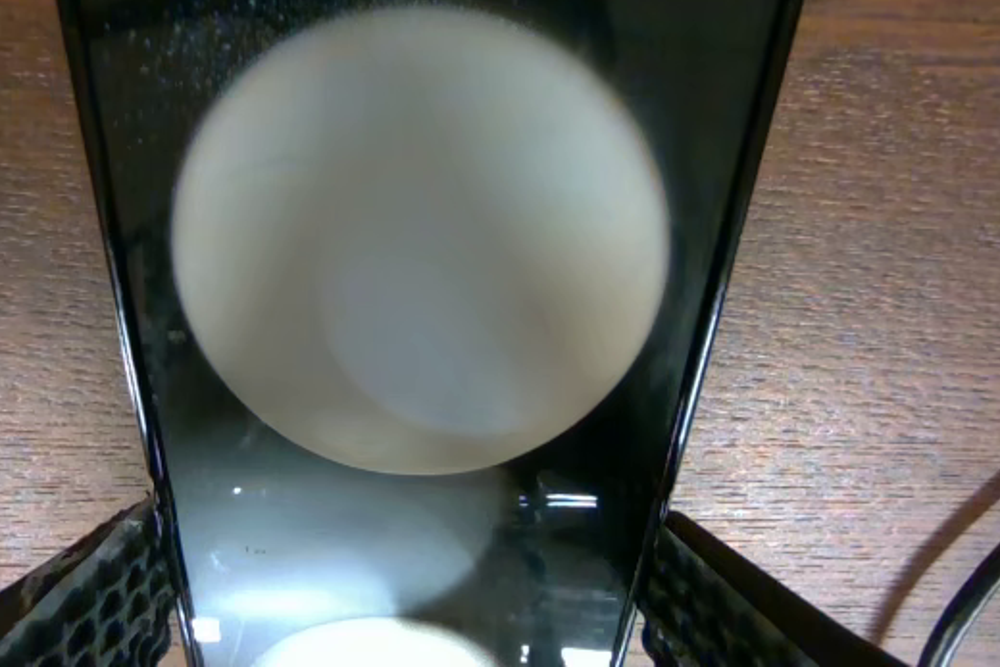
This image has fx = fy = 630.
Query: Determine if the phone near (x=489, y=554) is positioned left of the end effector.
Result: No.
